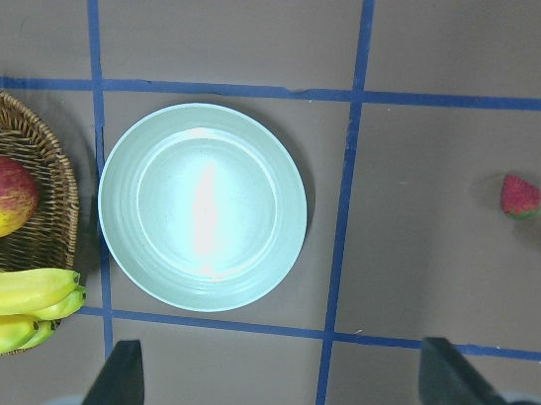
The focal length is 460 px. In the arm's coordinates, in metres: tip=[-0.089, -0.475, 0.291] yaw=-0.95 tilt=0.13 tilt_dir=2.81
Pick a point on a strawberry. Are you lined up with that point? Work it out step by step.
Strawberry: at (521, 197)
Where the gripper would land: (298, 195)
Error right in the image: about 0.189 m
Error up in the image: about -0.001 m
Image right, in the arm's axes = (cos(yaw), sin(yaw)) = (cos(-0.95), sin(-0.95)) = (0.582, -0.813)
Image up, in the arm's axes = (-sin(yaw), cos(yaw)) = (0.813, 0.582)
Move = error right * image right + error up * image up = 0.189 * (0.582, -0.813) + (-0.001) * (0.813, 0.582) = (0.109, -0.154) m
Target = tip + move = (-0.089, -0.475) + (0.109, -0.154) = (0.020, -0.629) m
Length of the move = sqrt(0.109^2 + (-0.154)^2) = 0.189 m
Lined up (within 0.02 m)? 0.189 >= 0.02, so no
